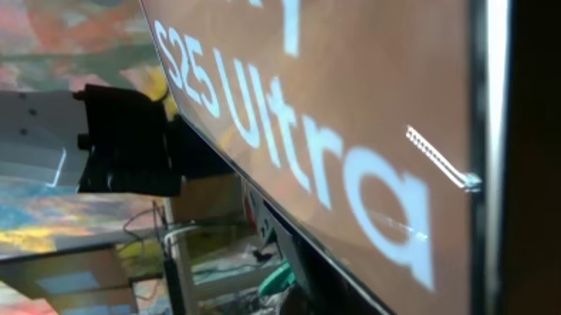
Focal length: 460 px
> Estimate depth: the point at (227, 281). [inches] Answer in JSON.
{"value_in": 64}
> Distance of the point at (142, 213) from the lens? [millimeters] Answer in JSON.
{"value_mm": 1809}
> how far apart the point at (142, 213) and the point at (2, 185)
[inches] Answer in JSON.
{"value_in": 19}
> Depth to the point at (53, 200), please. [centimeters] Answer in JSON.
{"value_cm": 163}
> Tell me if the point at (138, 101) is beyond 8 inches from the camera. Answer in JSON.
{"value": true}
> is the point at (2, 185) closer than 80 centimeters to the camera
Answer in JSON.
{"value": false}
